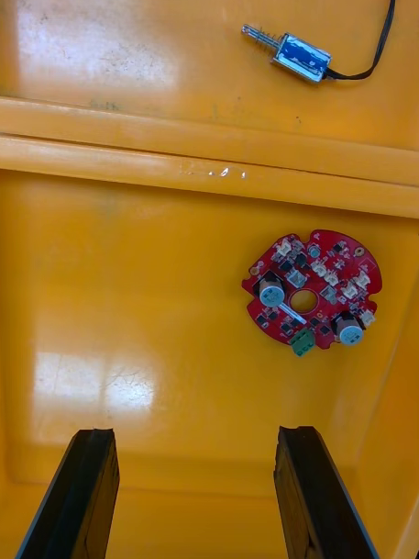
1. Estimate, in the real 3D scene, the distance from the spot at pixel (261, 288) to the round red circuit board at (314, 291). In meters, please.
0.040
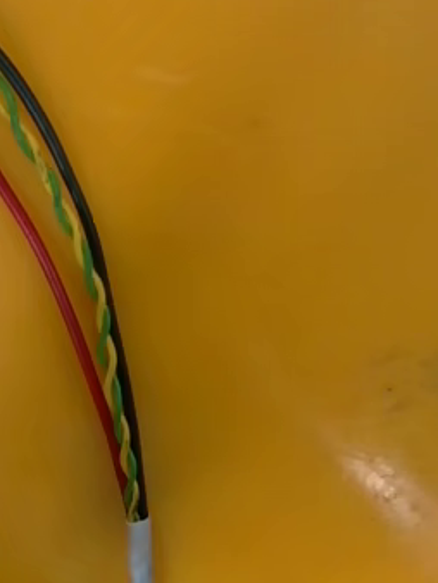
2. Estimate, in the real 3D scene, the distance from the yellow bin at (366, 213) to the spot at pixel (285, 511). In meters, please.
0.057
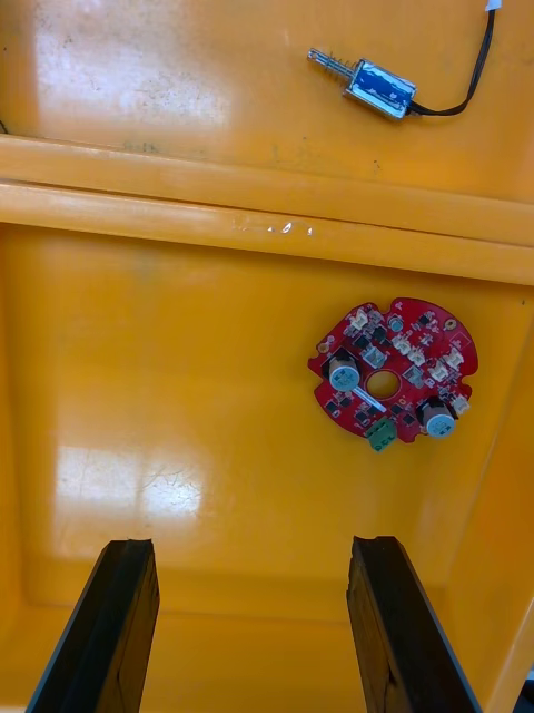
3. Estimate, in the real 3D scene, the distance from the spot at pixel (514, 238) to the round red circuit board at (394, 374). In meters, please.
0.101
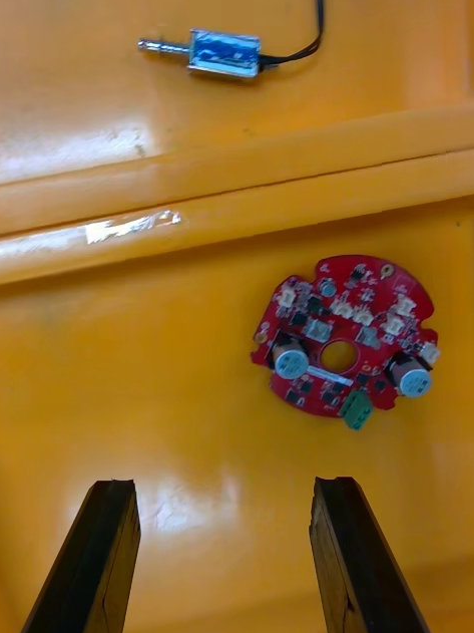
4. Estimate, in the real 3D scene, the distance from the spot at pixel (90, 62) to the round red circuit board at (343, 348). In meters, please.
0.183
